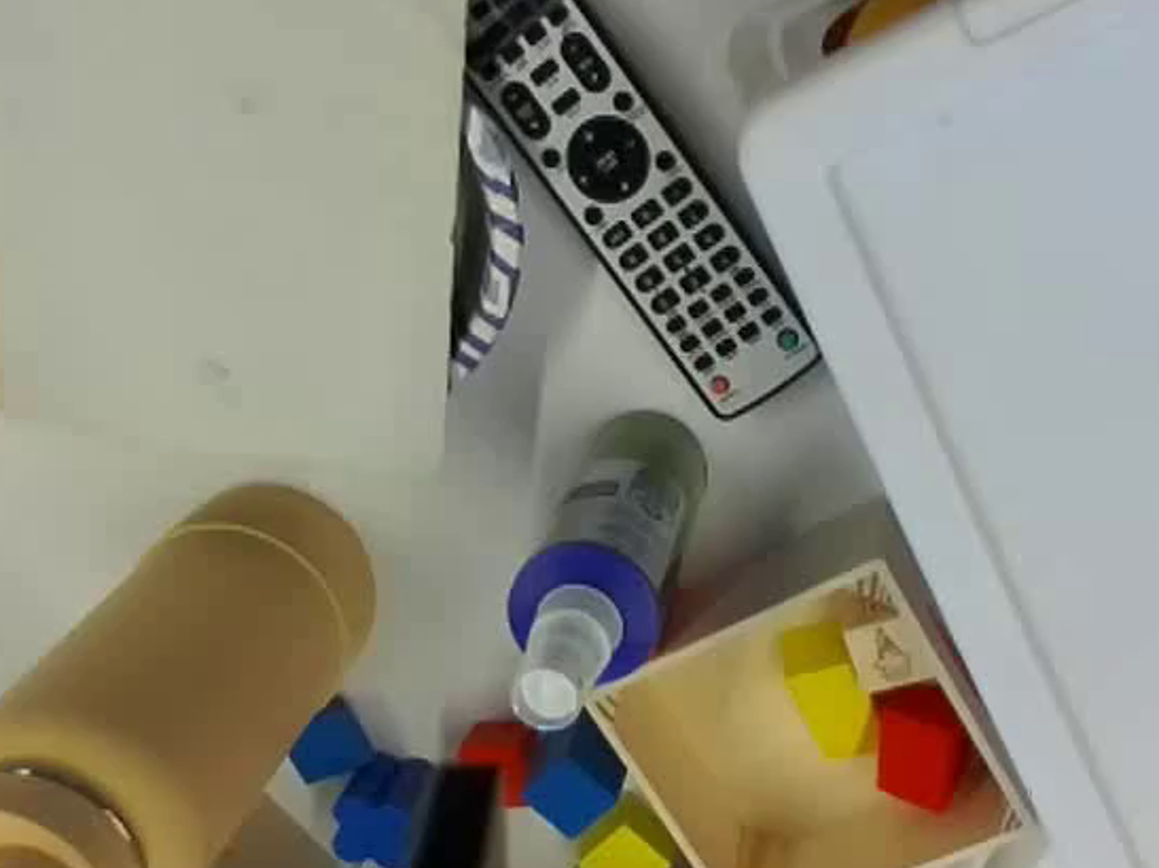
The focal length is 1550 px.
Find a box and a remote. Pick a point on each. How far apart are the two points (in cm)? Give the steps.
Box: at (789, 826), depth ≈ 68.4 cm
Remote: at (562, 92), depth ≈ 54.2 cm
Offset in the image plane ≈ 28.9 cm
Depth offset = 68.4 - 54.2 = 14.2 cm
Total distance = sqrt(offset in the image plane^2 + depth offset^2) = sqrt(28.9^2 + 14.2^2) = 32.2 cm
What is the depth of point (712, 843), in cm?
66.6
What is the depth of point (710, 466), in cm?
62.2
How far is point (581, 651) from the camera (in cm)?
49.3
